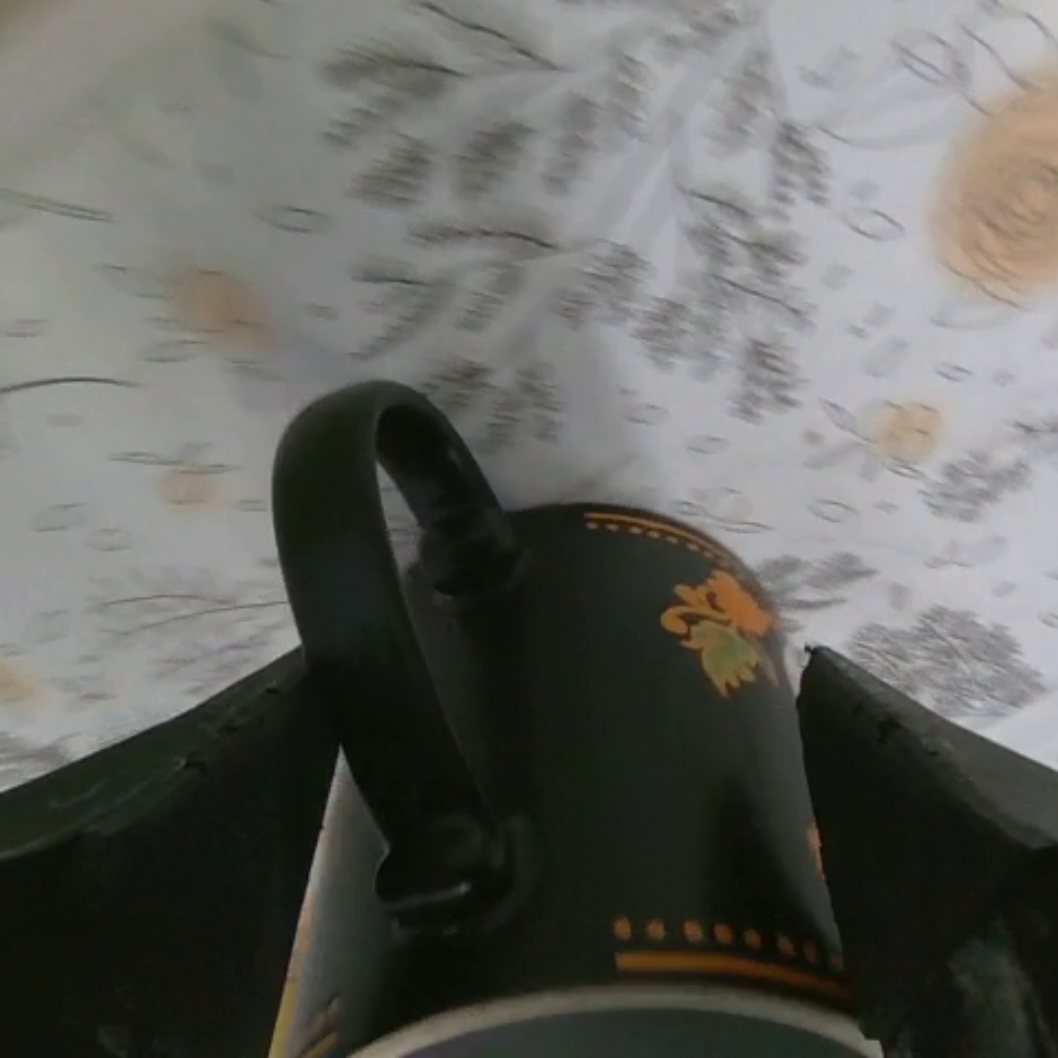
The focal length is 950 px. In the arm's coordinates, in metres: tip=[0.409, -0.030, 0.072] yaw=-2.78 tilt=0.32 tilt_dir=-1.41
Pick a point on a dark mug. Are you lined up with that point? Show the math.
Dark mug: at (571, 904)
Going straight down, the gripper lands at: (550, 471)
Gap right in the image ≈ -0.001 m
Gap up in the image ≈ -0.011 m
Image right, in the arm's axes = (cos(yaw), sin(yaw)) = (cos(-2.78), sin(-2.78)) = (-0.935, -0.354)
Image up, in the arm's axes = (-sin(yaw), cos(yaw)) = (0.354, -0.935)
Move = gap right × image right + gap up × image up = -0.001 × (-0.935, -0.354) + (-0.011) × (0.354, -0.935) = (-0.003, 0.011) m
New position = tip + move = (0.409, -0.030) + (-0.003, 0.011) = (0.406, -0.019) m
Distance to move = √((-0.003)² + 0.011²) = 0.011 m
Lined up (within 0.02 m)? 0.011 < 0.02, so yes
